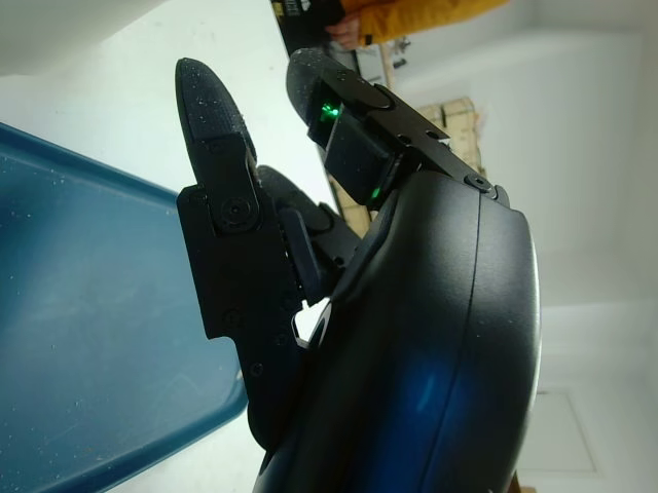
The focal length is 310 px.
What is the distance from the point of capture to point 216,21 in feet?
1.105

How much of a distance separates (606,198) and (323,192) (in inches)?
166.11

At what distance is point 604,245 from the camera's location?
3.590 m

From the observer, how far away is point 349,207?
3609 millimetres

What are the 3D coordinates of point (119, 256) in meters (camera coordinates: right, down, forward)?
(-0.121, 0.009, 0.188)

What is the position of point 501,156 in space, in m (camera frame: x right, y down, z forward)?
(2.045, -0.941, 3.422)

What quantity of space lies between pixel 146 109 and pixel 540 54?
4.086m

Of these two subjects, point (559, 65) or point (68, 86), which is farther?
point (559, 65)

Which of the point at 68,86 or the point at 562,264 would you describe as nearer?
the point at 68,86

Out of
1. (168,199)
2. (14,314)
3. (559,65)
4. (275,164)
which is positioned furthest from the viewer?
(559,65)

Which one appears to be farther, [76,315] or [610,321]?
[610,321]

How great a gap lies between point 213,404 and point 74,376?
0.114m

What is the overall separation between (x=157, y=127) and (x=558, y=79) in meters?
4.125

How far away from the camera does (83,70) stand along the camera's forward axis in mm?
185

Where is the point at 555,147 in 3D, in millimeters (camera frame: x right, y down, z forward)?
(2537, -999, 3256)

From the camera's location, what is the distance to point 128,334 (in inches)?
7.31

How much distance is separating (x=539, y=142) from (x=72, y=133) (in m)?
4.119

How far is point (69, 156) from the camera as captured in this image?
159mm

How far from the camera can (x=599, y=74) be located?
294.2cm

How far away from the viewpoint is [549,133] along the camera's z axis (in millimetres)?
3227

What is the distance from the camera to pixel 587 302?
3.306 metres

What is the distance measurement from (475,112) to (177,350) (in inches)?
155.54

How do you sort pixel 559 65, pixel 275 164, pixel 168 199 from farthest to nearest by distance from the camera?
1. pixel 559 65
2. pixel 275 164
3. pixel 168 199
